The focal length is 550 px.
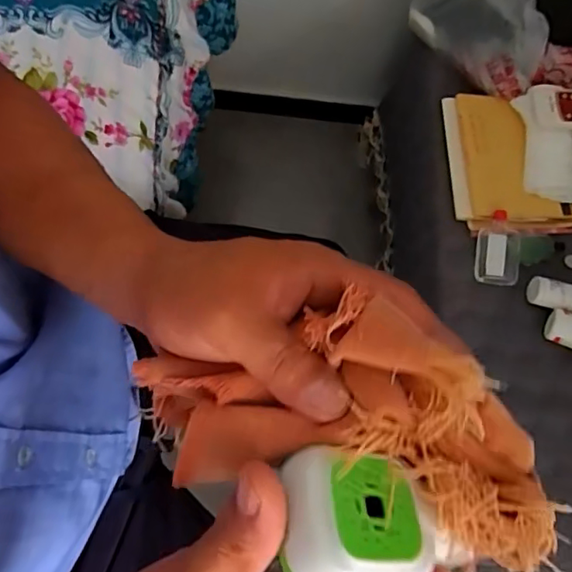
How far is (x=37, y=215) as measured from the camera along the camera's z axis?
300 millimetres

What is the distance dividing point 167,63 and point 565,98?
1.711ft

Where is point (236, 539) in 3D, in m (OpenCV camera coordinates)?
(-0.018, 0.088, 0.205)

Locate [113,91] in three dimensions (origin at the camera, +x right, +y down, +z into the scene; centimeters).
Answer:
(-22.7, -25.7, 69.5)

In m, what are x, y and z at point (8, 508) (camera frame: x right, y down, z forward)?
(-0.155, 0.121, 0.316)

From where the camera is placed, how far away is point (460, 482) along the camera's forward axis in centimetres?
21.3

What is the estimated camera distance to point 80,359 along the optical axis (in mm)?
393

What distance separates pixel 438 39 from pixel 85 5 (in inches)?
19.22

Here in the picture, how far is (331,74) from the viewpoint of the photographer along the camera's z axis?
109.6cm

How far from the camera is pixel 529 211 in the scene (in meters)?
0.70

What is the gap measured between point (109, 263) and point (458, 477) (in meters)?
0.18

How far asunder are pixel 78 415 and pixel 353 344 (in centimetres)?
24.8

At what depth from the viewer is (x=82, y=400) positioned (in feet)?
1.30

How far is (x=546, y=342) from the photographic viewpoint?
0.67 metres

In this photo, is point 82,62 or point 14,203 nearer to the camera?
point 14,203

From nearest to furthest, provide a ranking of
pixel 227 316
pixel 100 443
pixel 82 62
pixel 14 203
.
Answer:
1. pixel 227 316
2. pixel 14 203
3. pixel 100 443
4. pixel 82 62

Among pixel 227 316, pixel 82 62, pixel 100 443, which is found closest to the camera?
pixel 227 316

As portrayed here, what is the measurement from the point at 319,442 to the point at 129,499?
0.36m

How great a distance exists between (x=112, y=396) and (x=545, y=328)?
500 mm

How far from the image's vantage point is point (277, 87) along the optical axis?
47.15 inches

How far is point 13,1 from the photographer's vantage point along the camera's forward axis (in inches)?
27.95

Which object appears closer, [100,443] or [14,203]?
[14,203]
